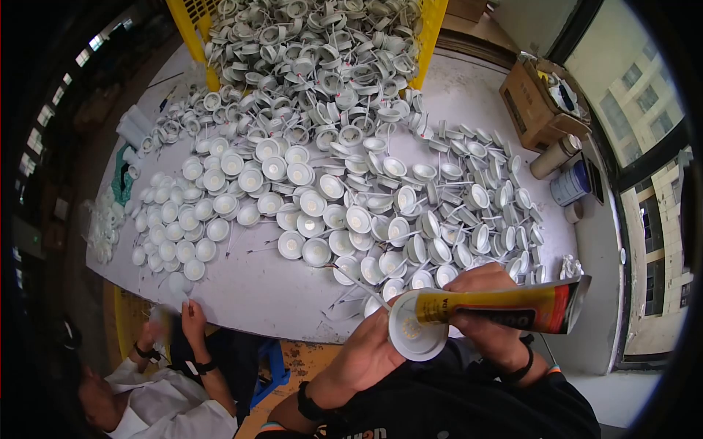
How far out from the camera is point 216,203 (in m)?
0.539

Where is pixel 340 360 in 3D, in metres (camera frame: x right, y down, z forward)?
(-0.016, 0.153, 0.202)

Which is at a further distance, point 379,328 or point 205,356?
point 205,356

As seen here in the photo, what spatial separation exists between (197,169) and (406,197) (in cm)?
65.8

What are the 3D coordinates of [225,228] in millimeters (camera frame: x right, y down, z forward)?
(-372, 36, 562)

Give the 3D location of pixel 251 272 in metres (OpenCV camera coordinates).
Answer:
(-0.283, 0.152, 0.548)

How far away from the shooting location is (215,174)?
0.583 m

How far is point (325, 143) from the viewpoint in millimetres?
654

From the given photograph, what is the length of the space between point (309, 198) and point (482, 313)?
495mm

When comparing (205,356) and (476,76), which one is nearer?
(205,356)

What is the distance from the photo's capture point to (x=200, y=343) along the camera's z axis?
1.266 ft

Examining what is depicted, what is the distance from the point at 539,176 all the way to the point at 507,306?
85.9cm

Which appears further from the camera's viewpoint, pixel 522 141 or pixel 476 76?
pixel 476 76

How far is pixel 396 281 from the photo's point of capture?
527 millimetres

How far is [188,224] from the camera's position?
1.753 ft

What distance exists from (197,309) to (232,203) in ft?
1.020

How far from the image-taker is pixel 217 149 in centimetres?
64.0

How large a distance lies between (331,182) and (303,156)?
0.134 meters

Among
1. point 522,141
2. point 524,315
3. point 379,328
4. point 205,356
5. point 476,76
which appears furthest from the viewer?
point 476,76

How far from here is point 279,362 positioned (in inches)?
36.55

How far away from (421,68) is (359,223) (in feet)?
1.812

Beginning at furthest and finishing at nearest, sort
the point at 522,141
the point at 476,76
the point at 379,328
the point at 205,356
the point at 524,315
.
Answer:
the point at 476,76 → the point at 522,141 → the point at 205,356 → the point at 379,328 → the point at 524,315

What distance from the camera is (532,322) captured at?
0.344 ft
